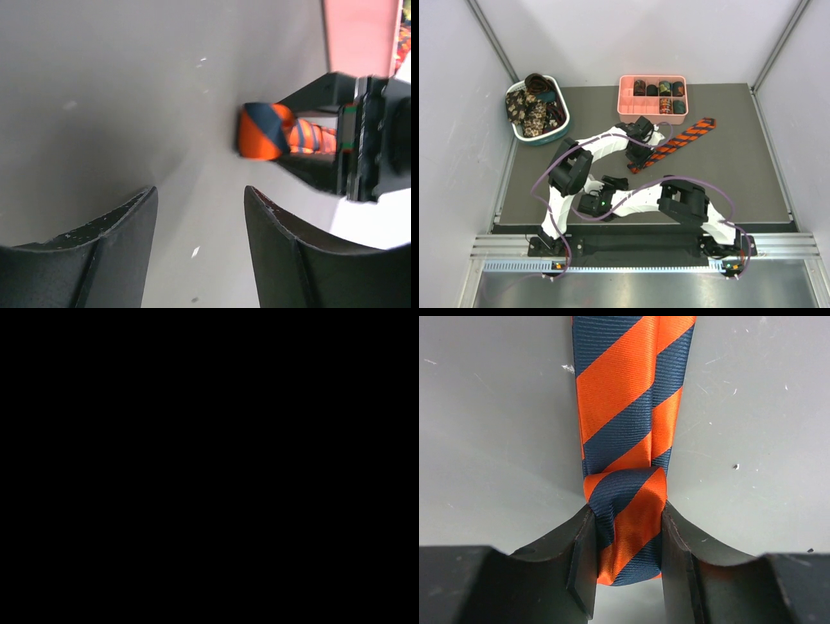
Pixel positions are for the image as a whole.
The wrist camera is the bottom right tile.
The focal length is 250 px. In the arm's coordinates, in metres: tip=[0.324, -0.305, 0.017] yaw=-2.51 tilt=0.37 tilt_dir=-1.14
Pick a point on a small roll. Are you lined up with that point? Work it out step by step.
Small roll: pixel (627, 511)
Spot straight below the gripper: (629, 502)
Gap right in the image ≈ -0.002 m
Gap up in the image ≈ 0.014 m, after correcting for the viewing angle (in raw pixels, the point is below the landing spot)
Image right, in the arm's axes = (cos(yaw), sin(yaw)) = (cos(-2.51), sin(-2.51)) = (-0.807, -0.590)
Image up, in the arm's axes = (-sin(yaw), cos(yaw)) = (0.590, -0.807)
Move = gap right × image right + gap up × image up = -0.002 × (-0.807, -0.590) + 0.014 × (0.590, -0.807) = (0.010, -0.010) m
Target = tip + move = (0.324, -0.305) + (0.010, -0.010) = (0.334, -0.315) m
Length of the move = √(0.010² + (-0.010)²) = 0.014 m
Lined up (within 0.02 m)? 0.014 < 0.02, so yes
